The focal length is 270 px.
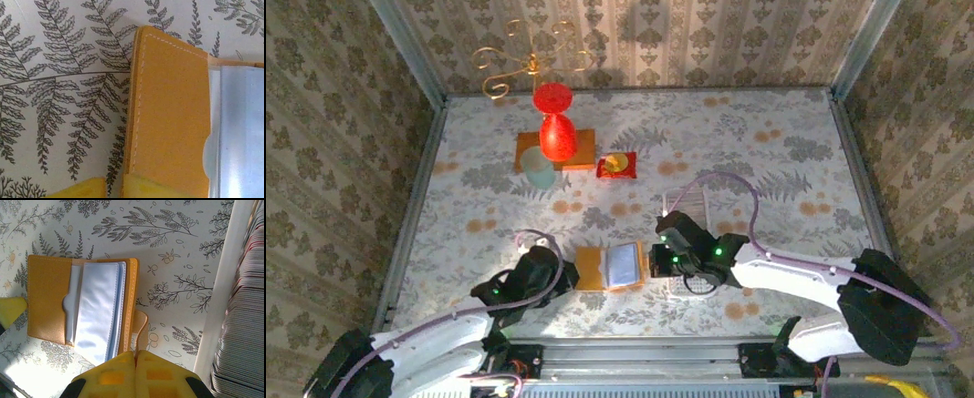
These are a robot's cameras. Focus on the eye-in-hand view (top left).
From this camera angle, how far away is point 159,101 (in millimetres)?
109

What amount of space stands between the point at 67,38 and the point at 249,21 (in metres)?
0.132

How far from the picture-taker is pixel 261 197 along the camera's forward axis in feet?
0.494

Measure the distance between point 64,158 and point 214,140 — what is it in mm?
76

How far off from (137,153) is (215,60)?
75 mm

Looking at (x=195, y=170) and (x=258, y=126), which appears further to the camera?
(x=258, y=126)

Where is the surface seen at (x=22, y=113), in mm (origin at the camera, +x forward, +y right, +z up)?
(94, -39, -5)

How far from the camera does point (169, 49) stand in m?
0.114

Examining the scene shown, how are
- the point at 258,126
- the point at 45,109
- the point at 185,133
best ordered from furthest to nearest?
1. the point at 258,126
2. the point at 185,133
3. the point at 45,109

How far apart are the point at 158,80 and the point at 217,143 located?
5.4cm

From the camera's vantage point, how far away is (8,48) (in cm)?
9.1

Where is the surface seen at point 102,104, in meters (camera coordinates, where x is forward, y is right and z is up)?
(0.114, -0.013, -0.002)

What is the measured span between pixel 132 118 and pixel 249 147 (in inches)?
3.17

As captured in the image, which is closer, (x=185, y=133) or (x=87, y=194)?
(x=87, y=194)

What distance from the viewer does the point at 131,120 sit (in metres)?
0.100

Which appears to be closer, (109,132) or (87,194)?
(87,194)

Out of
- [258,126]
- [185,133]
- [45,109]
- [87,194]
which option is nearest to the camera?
[87,194]

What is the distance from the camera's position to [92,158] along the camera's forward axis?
110 millimetres

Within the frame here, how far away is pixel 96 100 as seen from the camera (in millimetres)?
112

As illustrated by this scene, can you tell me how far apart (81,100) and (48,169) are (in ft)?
0.096

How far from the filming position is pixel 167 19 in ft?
0.454

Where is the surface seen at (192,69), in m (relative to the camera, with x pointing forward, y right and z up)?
(0.126, 0.028, 0.013)

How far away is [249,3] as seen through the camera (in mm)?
184
